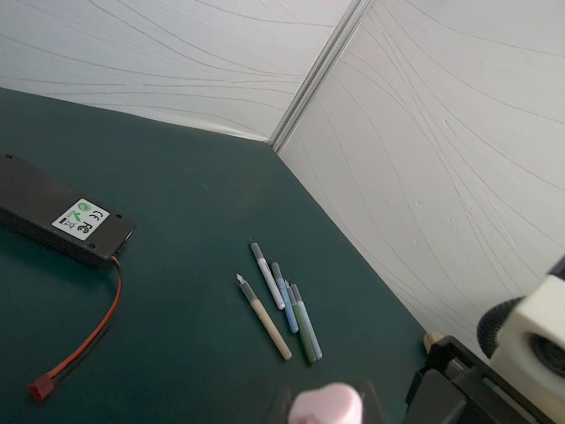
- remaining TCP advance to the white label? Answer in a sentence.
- The forward offset of the white label from the gripper's fingertips along the approach axis is 24.0 centimetres.
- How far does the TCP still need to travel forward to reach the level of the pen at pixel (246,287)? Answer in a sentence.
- For the fingertips to be even with the pen at pixel (246,287), the arm must advance 29.2 centimetres.
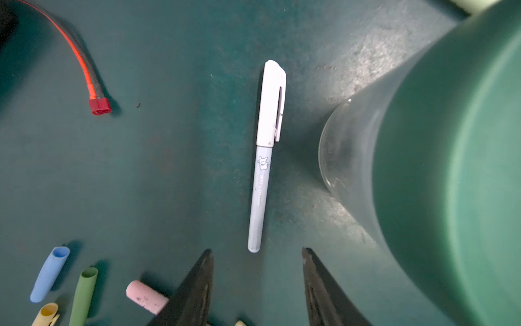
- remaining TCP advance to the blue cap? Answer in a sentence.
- The forward offset of the blue cap from the gripper's fingertips along the approach axis is 5.5 centimetres.
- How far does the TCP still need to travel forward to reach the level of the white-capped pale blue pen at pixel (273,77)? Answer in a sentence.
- For the fingertips to be even with the white-capped pale blue pen, the arm must advance 8.1 centimetres.
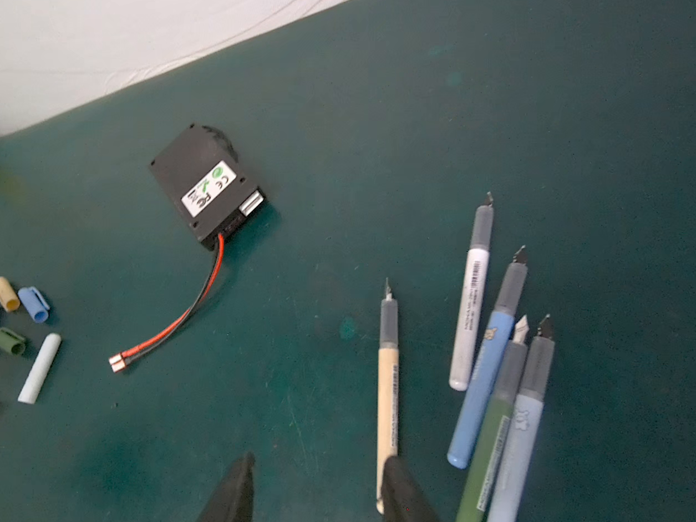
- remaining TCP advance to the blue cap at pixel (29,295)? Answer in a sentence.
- The forward offset of the blue cap at pixel (29,295) from the gripper's fingertips along the approach axis is 28.4 centimetres.
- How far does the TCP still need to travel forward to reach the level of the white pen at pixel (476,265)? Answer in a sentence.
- For the fingertips to be even with the white pen at pixel (476,265), the arm must advance 13.8 centimetres.
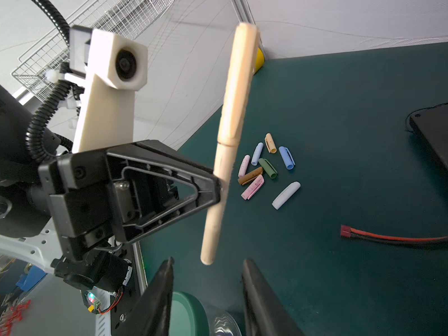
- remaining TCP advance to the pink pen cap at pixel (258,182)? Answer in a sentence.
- The forward offset of the pink pen cap at pixel (258,182) from the gripper's fingertips along the approach axis is 26.1 centimetres.
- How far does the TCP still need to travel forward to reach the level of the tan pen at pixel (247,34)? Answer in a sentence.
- For the fingertips to be even with the tan pen, the arm must advance 4.1 centimetres.
